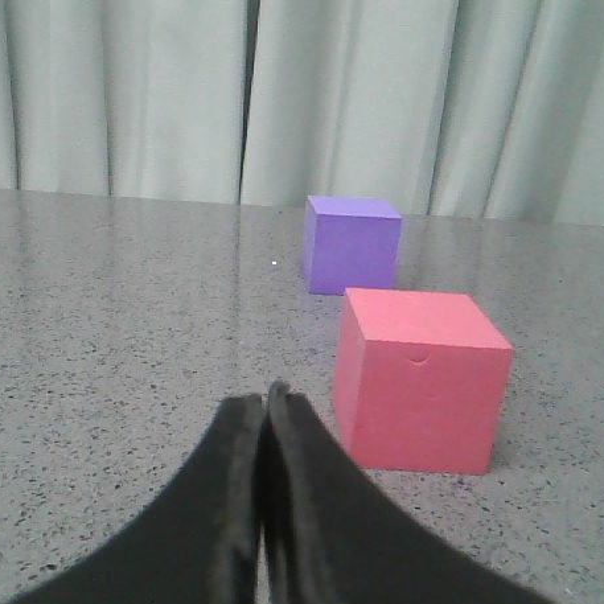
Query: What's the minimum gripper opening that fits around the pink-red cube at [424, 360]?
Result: ~0.076 m
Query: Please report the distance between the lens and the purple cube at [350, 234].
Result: ~0.459 m
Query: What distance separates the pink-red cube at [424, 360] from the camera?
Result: ~0.263 m
